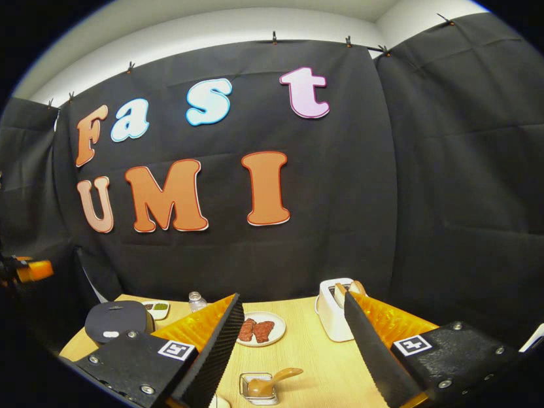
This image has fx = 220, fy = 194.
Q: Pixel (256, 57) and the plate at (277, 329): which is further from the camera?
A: Pixel (256, 57) is more distant.
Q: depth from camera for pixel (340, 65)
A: About 71cm from the camera.
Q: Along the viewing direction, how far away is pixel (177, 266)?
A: Close to 82cm.
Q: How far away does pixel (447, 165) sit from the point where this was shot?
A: Its depth is about 52cm.
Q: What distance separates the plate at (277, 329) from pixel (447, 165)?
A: Close to 87cm.
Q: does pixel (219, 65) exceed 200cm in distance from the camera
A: Nope
